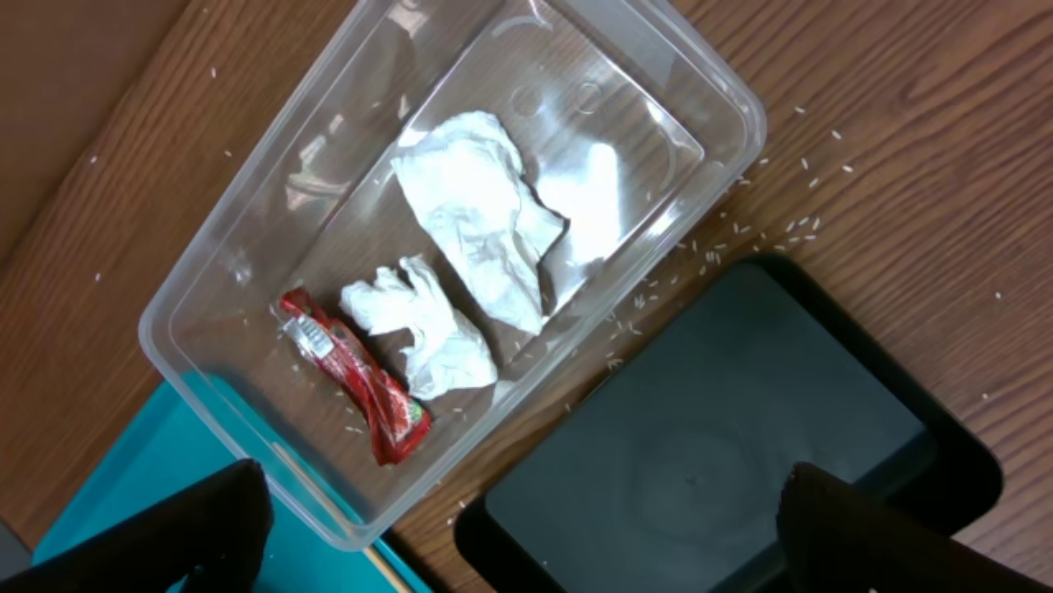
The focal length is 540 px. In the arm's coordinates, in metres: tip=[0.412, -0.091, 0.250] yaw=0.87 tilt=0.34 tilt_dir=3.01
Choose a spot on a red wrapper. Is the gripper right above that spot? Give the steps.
Red wrapper: at (331, 346)
Where the gripper would land: (588, 318)
Offset right in the picture ≈ -0.180 m
Offset up in the picture ≈ -0.042 m
Picture right, in the arm's axes = (cos(yaw), sin(yaw)) = (cos(0.87), sin(0.87)) = (0.645, 0.764)
Picture up, in the arm's axes = (-sin(yaw), cos(yaw)) = (-0.764, 0.645)
Move = offset right × picture right + offset up × picture up = -0.180 × (0.645, 0.764) + (-0.042) × (-0.764, 0.645) = (-0.084, -0.165) m
New position = tip + move = (0.412, -0.091) + (-0.084, -0.165) = (0.328, -0.256) m
Distance to move = √((-0.084)² + (-0.165)²) = 0.185 m
Lined up (within 0.02 m)? 0.185 ≥ 0.02, so no
